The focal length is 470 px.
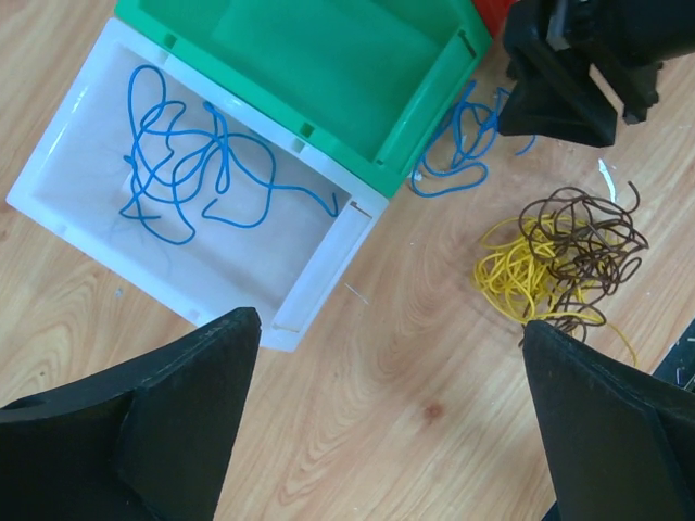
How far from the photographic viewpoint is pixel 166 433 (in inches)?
3.71

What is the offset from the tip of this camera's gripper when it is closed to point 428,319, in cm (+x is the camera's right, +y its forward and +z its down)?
(4.6, 18.8, 2.3)

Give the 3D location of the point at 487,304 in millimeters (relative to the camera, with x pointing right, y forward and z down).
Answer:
(101, 331, 32)

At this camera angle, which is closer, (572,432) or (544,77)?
(572,432)

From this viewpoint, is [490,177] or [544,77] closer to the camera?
[544,77]

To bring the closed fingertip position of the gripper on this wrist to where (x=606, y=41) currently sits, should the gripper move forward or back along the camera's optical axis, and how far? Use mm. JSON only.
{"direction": "forward", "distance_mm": 41}

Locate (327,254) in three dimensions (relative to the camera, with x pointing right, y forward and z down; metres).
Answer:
(-0.012, 0.299, -0.004)

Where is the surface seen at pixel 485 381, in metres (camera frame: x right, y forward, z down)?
(0.102, 0.335, 0.089)

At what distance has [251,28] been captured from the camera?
33.6cm

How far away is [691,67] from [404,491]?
1.209ft

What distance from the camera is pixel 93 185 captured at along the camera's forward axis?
31.8 centimetres

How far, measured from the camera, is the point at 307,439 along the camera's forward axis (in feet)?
1.155

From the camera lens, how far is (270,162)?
34.1cm

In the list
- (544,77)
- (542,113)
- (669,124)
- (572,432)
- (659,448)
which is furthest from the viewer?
(669,124)

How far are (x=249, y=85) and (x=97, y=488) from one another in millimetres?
228

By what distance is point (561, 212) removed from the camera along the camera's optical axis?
306mm

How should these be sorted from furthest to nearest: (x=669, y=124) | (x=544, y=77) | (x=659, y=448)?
(x=669, y=124)
(x=544, y=77)
(x=659, y=448)

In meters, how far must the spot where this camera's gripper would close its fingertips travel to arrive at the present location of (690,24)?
0.172

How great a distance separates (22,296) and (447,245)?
1.040 feet

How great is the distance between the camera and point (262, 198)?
343 millimetres

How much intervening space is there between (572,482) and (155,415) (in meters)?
0.090

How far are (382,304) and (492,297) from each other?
7.9 cm

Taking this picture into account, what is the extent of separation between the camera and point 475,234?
0.329 meters

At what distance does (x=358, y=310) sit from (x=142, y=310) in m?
0.160

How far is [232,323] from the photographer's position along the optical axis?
0.134 meters

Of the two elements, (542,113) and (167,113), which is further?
(167,113)

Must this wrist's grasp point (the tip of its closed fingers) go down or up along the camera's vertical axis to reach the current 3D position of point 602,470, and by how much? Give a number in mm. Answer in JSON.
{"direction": "down", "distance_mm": 21}
